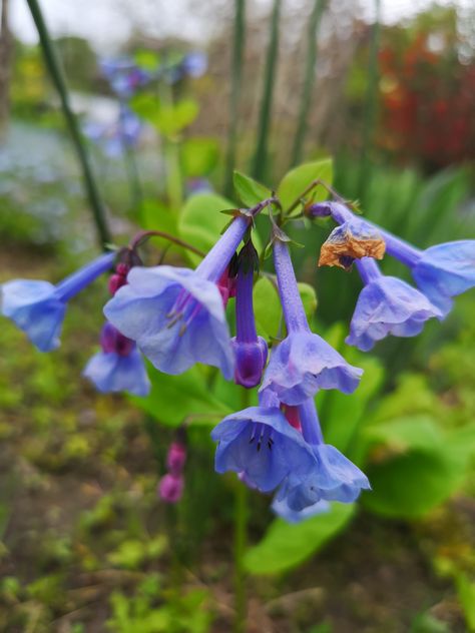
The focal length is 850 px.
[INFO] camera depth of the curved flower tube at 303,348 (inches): 4.9
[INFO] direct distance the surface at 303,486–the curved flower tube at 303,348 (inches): 0.9
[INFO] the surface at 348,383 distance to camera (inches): 5.0
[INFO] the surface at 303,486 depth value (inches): 5.1
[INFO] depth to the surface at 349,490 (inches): 5.2
